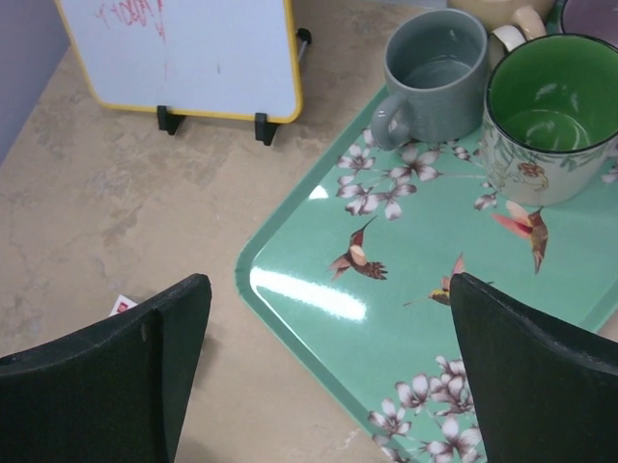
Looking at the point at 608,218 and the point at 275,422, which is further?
the point at 275,422

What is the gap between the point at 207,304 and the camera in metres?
0.151

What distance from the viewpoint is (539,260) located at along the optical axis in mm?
366

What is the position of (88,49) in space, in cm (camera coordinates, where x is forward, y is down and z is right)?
(56.7, -23.9, -28.8)

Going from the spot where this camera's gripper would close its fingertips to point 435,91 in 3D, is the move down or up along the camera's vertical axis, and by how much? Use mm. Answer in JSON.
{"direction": "up", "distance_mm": 138}

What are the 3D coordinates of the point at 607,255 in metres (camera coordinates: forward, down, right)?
(0.348, 0.021, 0.261)

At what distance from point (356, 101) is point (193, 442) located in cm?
41.3

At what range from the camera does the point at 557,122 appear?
360mm

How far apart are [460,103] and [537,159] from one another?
101mm

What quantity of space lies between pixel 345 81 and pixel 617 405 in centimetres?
48.6

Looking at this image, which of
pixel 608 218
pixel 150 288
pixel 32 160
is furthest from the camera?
pixel 32 160

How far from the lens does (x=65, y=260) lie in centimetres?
57.9

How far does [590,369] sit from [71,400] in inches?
3.44

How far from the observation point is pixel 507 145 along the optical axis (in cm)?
30.4

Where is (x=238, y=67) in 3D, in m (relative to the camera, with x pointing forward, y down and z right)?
(0.461, -0.178, -0.076)

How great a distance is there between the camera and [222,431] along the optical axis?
433 millimetres

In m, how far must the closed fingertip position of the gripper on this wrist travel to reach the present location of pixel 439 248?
0.279

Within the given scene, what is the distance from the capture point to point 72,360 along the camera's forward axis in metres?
0.076

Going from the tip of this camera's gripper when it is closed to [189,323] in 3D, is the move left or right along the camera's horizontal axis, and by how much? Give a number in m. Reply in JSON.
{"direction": "left", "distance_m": 0.044}

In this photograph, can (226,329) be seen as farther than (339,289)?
Yes

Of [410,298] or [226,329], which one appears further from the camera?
[226,329]

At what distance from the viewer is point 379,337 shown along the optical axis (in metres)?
0.399

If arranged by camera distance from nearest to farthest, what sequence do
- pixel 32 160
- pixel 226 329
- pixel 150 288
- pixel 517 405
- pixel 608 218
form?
1. pixel 517 405
2. pixel 608 218
3. pixel 226 329
4. pixel 150 288
5. pixel 32 160

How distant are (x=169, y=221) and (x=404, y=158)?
0.297 meters

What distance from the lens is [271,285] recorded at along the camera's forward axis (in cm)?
45.6

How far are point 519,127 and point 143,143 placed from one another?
1.548 feet

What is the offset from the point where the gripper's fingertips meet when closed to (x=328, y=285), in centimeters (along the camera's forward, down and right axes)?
(28.3, 3.9, 1.3)
